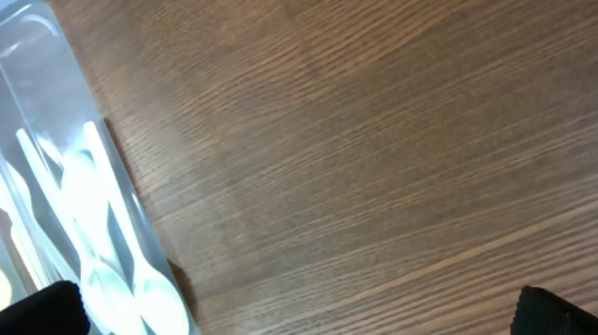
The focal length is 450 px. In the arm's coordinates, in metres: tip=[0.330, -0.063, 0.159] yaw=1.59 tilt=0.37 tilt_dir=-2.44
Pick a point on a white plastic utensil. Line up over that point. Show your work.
White plastic utensil: at (160, 308)
Spot straight below the gripper: (370, 163)
Offset right in the picture ~ -0.143 m
Offset up in the picture ~ -0.111 m
Picture right, in the arm's axes = (cos(yaw), sin(yaw)) = (cos(1.59), sin(1.59)) = (-0.019, 1.000)
Picture up, in the arm's axes = (-sin(yaw), cos(yaw)) = (-1.000, -0.019)
Move = offset right * picture right + offset up * picture up = -0.143 * (-0.019, 1.000) + (-0.111) * (-1.000, -0.019) = (0.114, -0.141) m
Target = tip + move = (0.330, -0.063) + (0.114, -0.141) = (0.444, -0.204) m
Distance to move = sqrt(0.114**2 + (-0.141)**2) = 0.181 m
Lined up before the move (within 0.02 m)? 0.181 >= 0.02, so no
